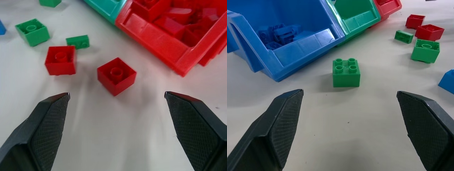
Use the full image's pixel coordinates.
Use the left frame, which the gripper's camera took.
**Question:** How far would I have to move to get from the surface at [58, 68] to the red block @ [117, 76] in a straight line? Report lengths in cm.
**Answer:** 7.0

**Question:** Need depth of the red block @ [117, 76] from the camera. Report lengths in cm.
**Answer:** 15.2

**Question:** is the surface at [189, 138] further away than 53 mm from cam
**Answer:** yes

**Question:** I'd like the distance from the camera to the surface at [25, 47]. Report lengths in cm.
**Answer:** 21.6

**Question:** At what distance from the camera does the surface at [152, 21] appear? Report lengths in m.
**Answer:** 0.186

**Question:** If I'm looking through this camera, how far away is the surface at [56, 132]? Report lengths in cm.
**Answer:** 7.6

